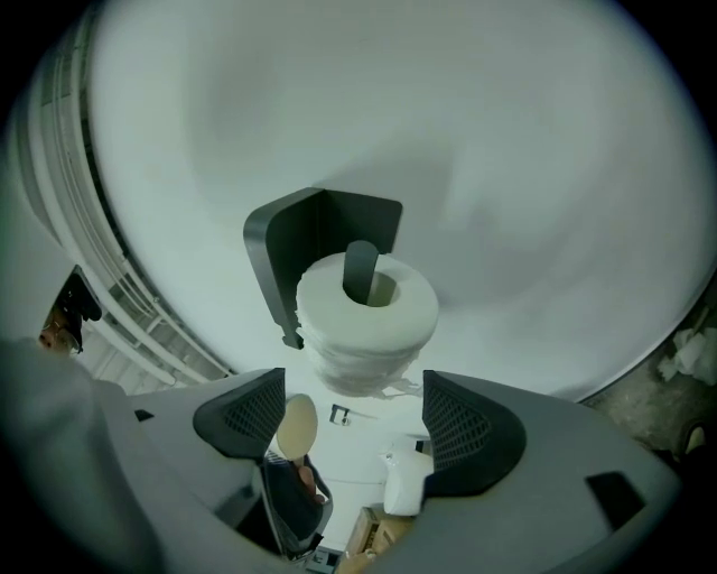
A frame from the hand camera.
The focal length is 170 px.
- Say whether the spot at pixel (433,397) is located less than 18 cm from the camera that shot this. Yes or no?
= Yes.
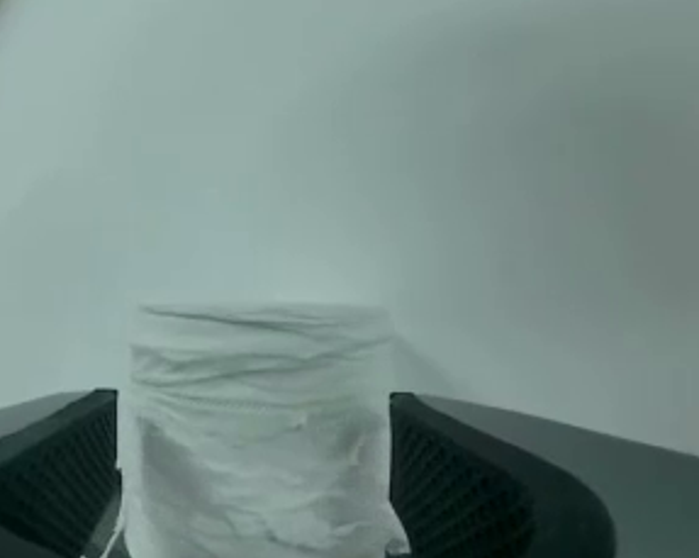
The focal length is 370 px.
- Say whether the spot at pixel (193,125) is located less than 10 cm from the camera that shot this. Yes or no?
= No.
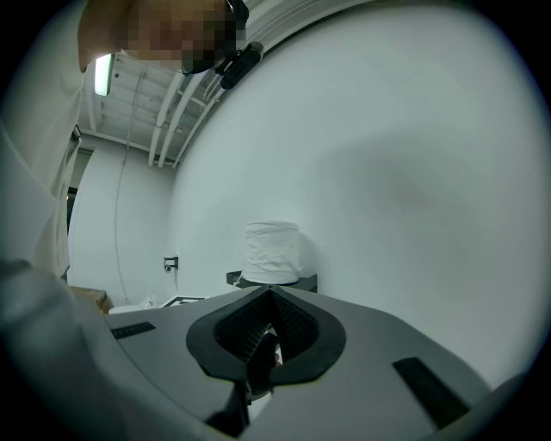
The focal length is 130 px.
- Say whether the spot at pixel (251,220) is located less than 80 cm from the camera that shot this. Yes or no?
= Yes.
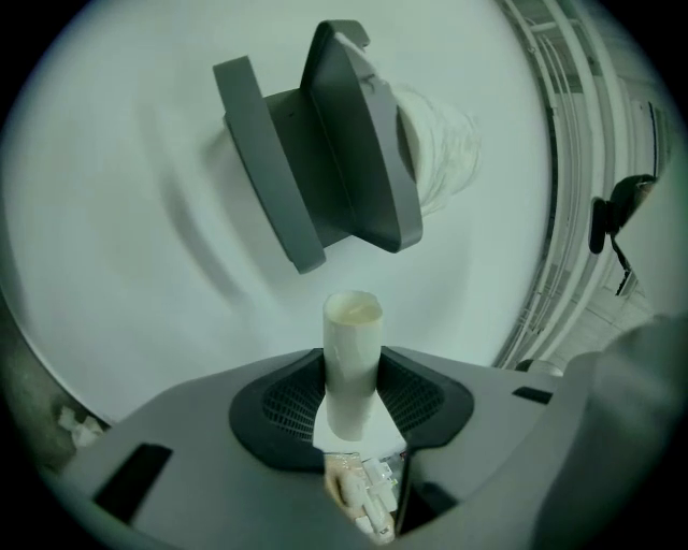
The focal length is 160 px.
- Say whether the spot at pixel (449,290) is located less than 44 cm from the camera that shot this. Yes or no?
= Yes.
